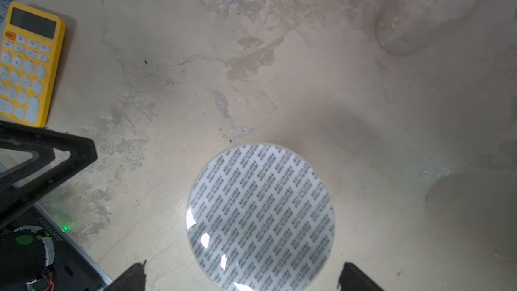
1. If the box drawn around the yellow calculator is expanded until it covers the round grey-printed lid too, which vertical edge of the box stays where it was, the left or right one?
left
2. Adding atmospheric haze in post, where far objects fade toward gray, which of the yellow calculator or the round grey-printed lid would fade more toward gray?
the yellow calculator
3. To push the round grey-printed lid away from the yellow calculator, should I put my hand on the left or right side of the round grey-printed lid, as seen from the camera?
left
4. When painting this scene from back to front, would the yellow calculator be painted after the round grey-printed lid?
no
